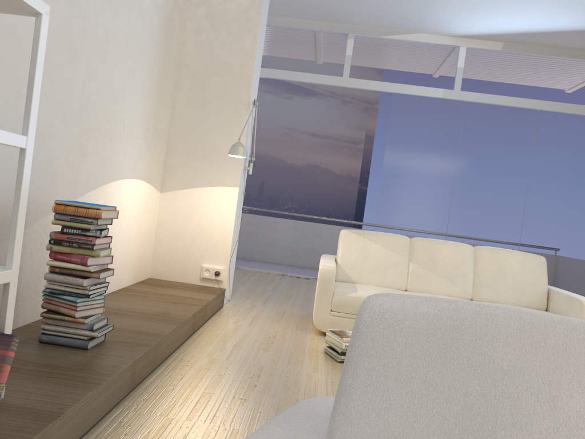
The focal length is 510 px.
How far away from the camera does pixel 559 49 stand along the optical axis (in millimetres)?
6864

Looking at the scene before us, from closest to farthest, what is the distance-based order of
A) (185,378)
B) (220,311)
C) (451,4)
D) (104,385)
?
(104,385)
(185,378)
(220,311)
(451,4)

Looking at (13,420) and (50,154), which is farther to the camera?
(50,154)

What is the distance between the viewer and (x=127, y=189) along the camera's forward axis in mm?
3841

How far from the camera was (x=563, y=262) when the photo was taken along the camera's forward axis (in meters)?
6.93

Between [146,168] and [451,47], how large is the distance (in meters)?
4.94

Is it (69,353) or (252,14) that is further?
(252,14)

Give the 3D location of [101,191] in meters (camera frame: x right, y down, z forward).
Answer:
(-1.28, -0.19, 3.42)

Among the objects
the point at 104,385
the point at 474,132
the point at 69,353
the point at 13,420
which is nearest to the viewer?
the point at 13,420

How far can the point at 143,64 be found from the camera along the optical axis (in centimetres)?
384

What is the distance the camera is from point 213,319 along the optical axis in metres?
4.07

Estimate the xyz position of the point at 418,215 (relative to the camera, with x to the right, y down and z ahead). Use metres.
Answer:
(1.75, -0.05, 7.05)

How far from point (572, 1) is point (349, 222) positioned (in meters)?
4.21

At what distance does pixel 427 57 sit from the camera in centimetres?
768

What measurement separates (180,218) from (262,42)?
1.83 m

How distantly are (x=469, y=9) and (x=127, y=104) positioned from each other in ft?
14.4

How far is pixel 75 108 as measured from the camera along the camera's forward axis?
2929mm

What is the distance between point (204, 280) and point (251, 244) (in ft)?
12.1

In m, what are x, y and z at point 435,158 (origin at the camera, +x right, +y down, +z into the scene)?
(1.98, -0.85, 7.02)

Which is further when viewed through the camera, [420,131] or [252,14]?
[420,131]

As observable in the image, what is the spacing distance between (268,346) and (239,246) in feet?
16.1

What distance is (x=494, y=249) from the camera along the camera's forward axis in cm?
456

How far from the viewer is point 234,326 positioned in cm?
394
